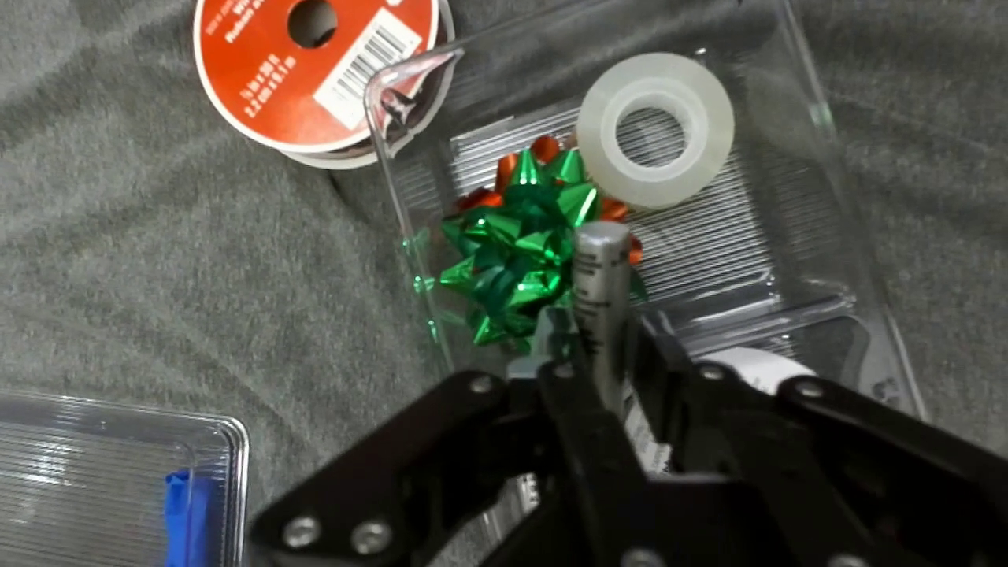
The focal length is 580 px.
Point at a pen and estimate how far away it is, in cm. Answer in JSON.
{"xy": [602, 287], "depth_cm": 15.1}
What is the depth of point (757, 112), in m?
0.22
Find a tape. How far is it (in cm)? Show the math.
Pixel: (713, 146)
Edge pixels: (622, 62), (689, 197)
Apparent size = √((689 - 622)² + (197 - 62)²) = 151 px
Physical size ≈ 5.5 cm
Distance = focal length × physical size / apparent size = 580 × 5.5 / 151 = 21.1 cm
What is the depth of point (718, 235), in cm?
22.0
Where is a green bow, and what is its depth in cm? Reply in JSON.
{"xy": [504, 252], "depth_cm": 18.9}
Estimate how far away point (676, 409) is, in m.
0.13
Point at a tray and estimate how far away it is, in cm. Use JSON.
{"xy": [720, 237], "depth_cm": 22.0}
